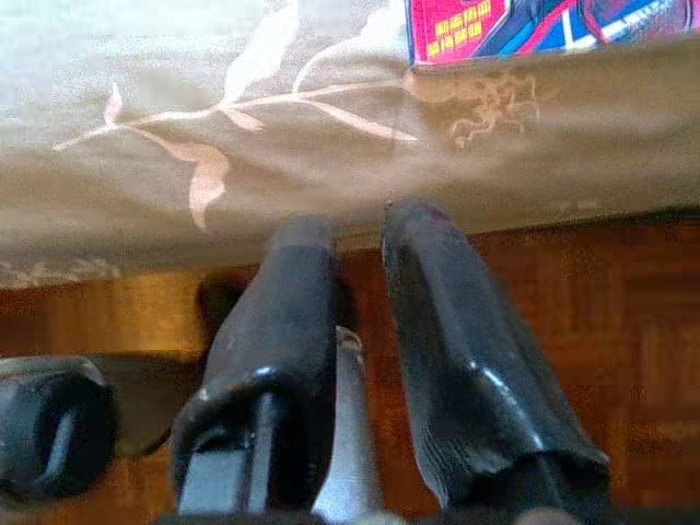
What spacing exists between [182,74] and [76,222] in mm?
95

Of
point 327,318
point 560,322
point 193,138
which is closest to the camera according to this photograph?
point 327,318

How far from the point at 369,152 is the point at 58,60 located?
0.14 m

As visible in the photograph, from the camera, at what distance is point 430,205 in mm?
90

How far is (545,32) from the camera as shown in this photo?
0.16 m

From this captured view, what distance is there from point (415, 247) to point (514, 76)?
14.0 cm

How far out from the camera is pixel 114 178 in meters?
0.20

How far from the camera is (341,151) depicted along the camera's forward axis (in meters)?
0.20

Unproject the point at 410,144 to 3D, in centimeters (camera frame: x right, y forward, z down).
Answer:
(2.8, 19.4, -5.1)

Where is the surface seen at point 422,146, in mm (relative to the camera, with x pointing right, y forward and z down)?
(34, 195, -51)

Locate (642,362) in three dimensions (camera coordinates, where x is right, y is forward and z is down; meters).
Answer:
(0.482, 0.704, 0.170)

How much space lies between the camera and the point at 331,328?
0.06m

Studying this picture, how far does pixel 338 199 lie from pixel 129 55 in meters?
0.11

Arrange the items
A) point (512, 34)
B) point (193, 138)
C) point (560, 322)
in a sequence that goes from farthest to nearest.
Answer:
point (560, 322)
point (193, 138)
point (512, 34)

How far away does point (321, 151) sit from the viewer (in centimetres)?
19.6

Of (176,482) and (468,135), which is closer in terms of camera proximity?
(176,482)

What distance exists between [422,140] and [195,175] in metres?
0.11

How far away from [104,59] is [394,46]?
0.412ft

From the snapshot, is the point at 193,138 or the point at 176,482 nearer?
the point at 176,482

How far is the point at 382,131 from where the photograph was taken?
7.52 inches

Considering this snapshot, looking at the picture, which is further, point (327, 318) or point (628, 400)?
point (628, 400)

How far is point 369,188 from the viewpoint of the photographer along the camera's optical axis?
205 mm

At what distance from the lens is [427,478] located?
0.07 metres
